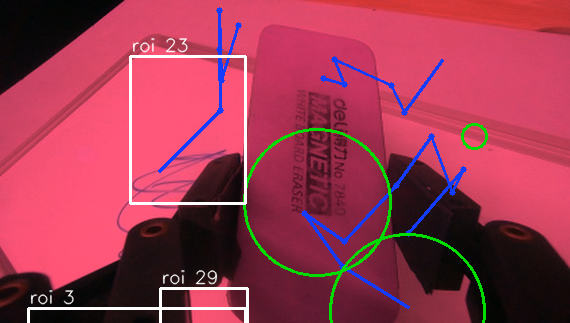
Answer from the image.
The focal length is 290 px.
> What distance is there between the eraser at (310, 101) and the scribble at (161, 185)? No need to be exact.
16 centimeters
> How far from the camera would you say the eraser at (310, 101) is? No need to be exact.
10 centimeters
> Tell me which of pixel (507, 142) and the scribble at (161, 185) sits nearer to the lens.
Pixel (507, 142)
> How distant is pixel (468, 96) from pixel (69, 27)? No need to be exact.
64 centimeters
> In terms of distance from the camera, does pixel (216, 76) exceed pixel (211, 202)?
Yes
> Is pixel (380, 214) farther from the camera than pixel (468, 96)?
No
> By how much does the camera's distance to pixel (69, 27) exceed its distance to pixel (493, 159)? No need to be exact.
35 centimeters
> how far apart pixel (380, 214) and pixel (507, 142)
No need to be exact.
14 centimeters
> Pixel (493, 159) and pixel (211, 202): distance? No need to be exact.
17 centimeters
